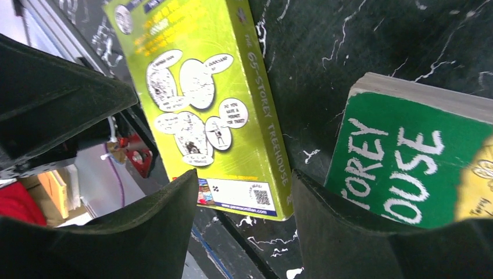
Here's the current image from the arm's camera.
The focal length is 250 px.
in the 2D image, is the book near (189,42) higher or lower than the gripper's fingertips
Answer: higher
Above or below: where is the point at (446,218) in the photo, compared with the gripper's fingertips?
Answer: below
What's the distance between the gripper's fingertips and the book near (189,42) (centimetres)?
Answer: 9.7
